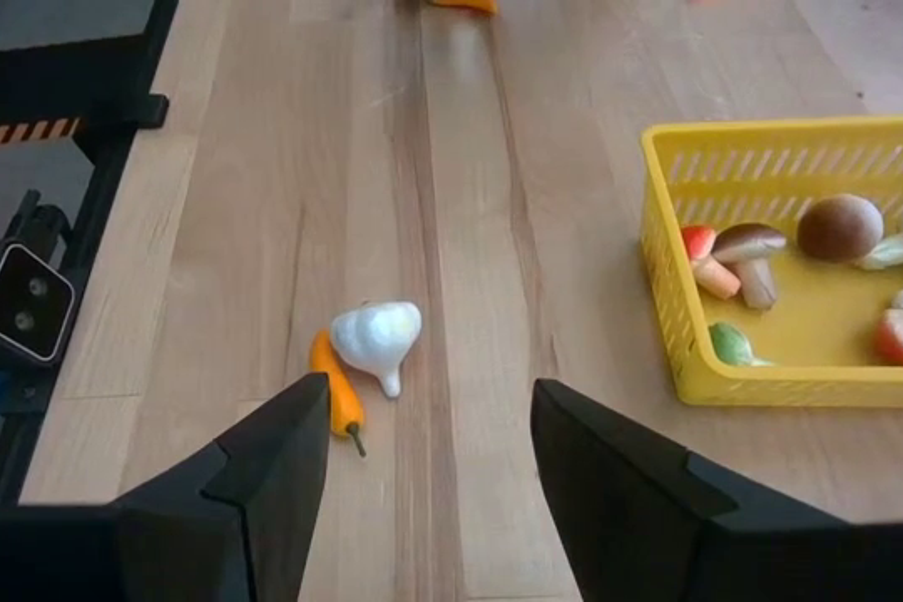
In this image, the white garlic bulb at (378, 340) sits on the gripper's left.
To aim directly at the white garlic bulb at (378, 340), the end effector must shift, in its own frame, down.
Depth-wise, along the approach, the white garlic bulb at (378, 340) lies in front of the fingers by 10 cm.
